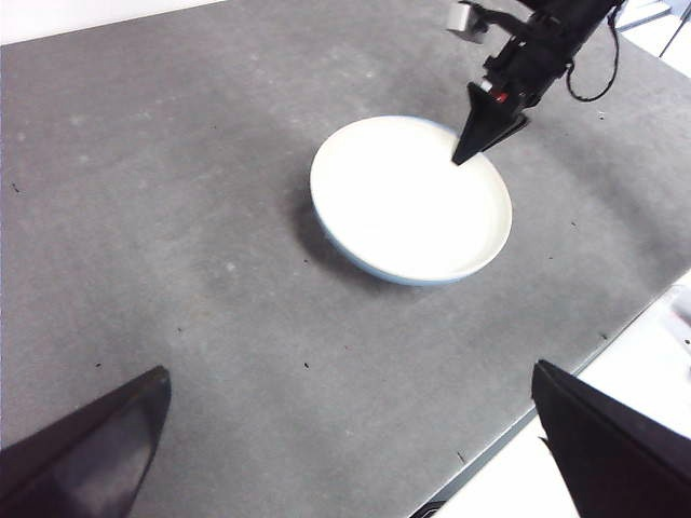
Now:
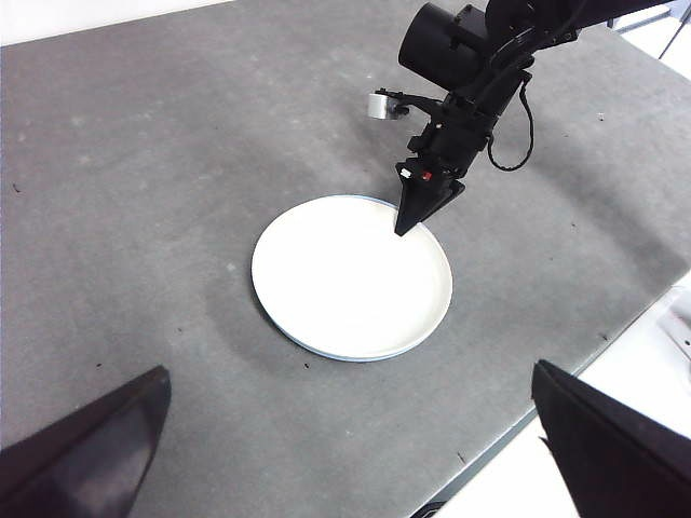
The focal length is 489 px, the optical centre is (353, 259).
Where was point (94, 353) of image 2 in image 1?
[94, 353]
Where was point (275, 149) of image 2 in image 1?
[275, 148]
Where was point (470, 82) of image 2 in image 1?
moved
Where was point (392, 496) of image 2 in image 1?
[392, 496]
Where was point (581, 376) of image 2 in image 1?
[580, 375]
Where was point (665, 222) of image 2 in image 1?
[665, 221]
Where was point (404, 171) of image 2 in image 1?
moved
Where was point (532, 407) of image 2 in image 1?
[532, 406]
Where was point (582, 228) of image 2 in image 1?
[582, 227]
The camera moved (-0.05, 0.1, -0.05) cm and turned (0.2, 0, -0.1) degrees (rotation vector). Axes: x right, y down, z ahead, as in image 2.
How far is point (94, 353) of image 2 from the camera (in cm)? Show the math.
In image 1: (94, 353)
Lens distortion: small
Corrected for the turn = (94, 353) rotated by (-0.2, 0, 0.1) degrees = (94, 354)
Parallax in y = 354 - 353 = 1 px, too small to triangulate
Depth: about 43.7 cm
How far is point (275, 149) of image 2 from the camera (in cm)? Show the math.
In image 1: (275, 148)
Lens distortion: small
Corrected for the turn = (275, 148) rotated by (-0.2, 0, 0.1) degrees = (275, 150)
Parallax in y = 150 - 149 = 1 px, too small to triangulate
Depth: about 63.1 cm
